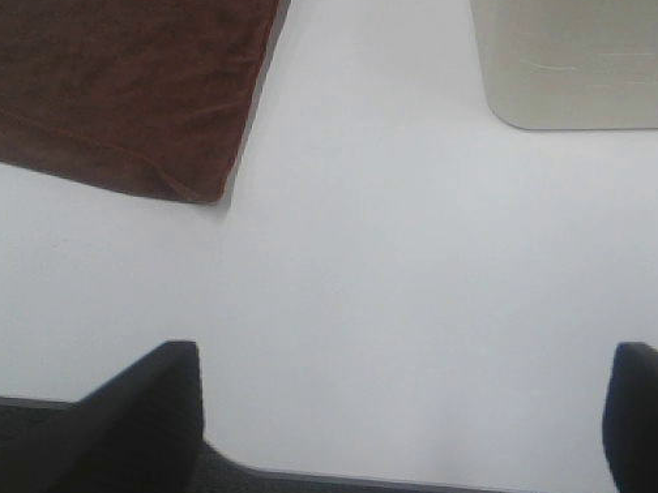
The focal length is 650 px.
What does the arm have to do, in the gripper's frame, to bring its fingertips to the beige bin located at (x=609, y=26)?
[A] left by 11.8 cm, then up by 4.2 cm, then forward by 27.3 cm [B] right by 11.8 cm, then down by 4.2 cm, then forward by 27.3 cm [C] right by 11.8 cm, then up by 4.2 cm, then forward by 27.3 cm [D] left by 11.8 cm, then down by 4.2 cm, then forward by 27.3 cm
[C]
